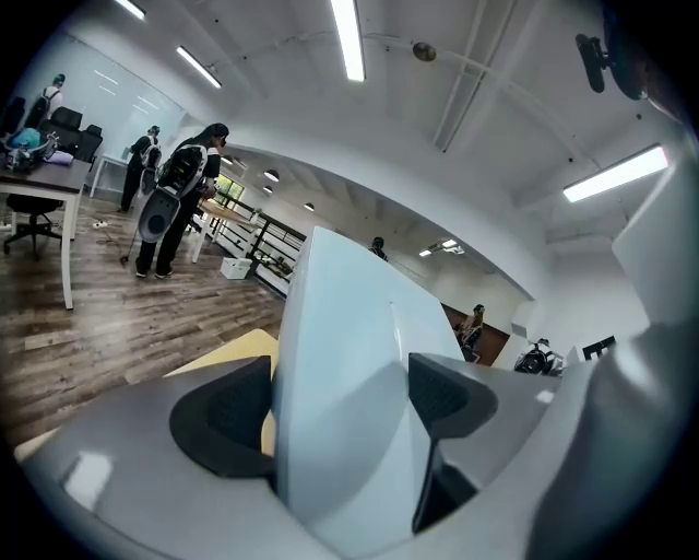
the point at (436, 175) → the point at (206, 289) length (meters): 3.5
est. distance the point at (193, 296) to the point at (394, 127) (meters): 3.8
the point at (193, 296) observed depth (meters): 1.3
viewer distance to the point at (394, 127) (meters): 2.2
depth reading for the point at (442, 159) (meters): 2.1
